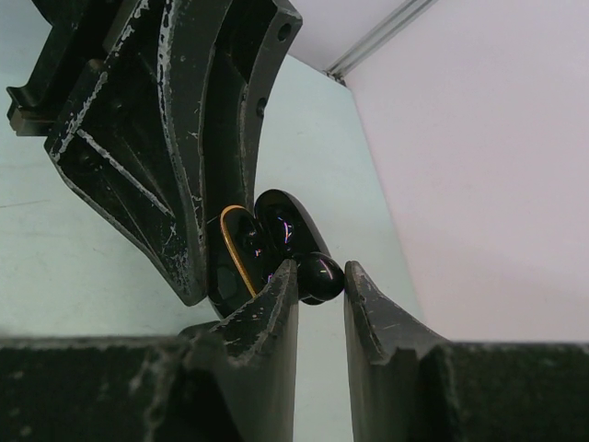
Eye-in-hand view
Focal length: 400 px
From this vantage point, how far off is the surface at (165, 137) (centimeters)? I'd estimate 14.2 cm.
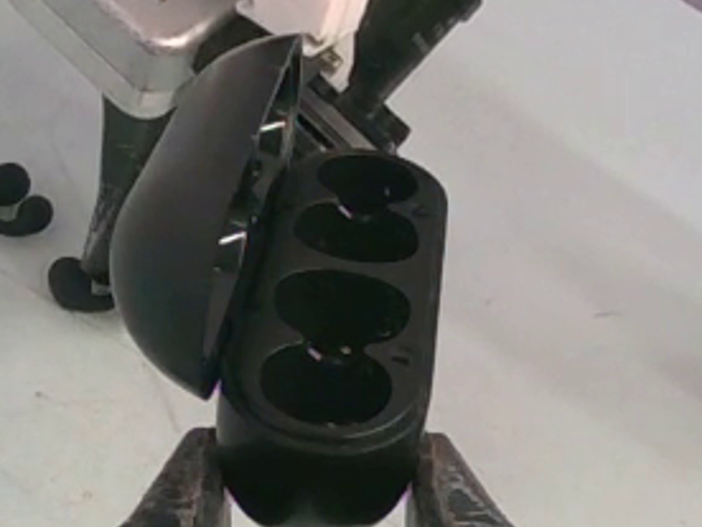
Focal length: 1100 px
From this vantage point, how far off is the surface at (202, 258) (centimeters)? I'd estimate 11.6 cm.
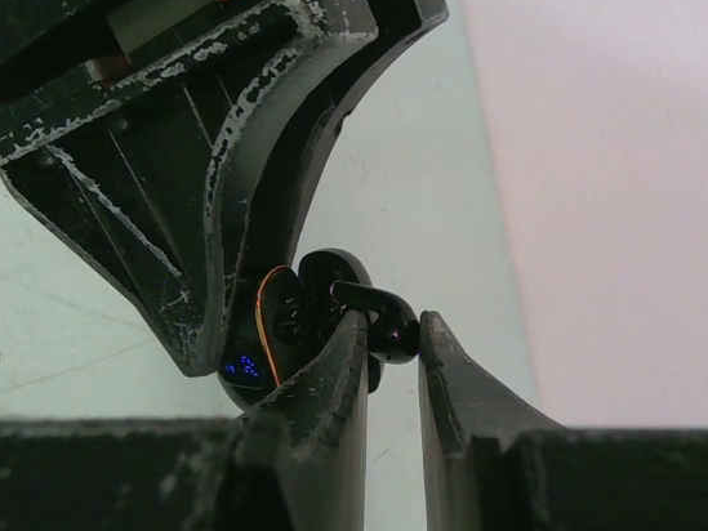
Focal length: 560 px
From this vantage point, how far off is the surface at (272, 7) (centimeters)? I'd estimate 8.9 cm.
